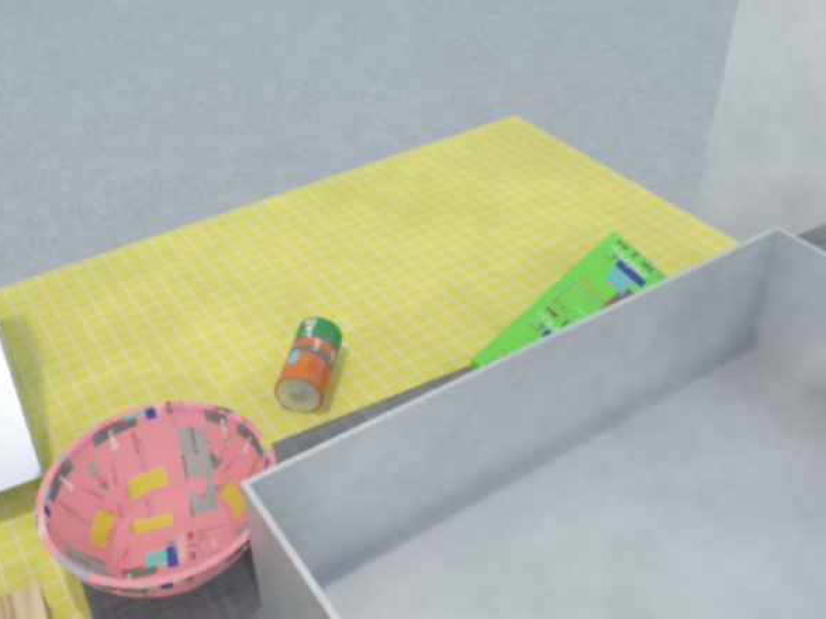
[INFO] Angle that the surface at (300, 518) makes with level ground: 90°
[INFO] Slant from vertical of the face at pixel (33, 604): 90°
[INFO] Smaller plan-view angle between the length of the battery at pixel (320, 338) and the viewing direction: 9°
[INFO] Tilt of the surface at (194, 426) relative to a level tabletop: 64°
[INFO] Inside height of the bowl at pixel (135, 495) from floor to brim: 36 mm
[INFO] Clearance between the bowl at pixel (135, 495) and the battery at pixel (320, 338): 46 mm
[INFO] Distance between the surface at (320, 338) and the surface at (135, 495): 125 mm
